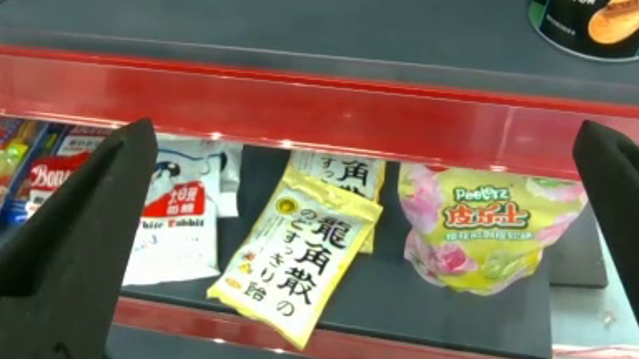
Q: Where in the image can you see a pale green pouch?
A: column 481, row 223
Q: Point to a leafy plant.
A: Not in the image.
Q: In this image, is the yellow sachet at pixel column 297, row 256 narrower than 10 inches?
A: Yes.
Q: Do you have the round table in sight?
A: No.
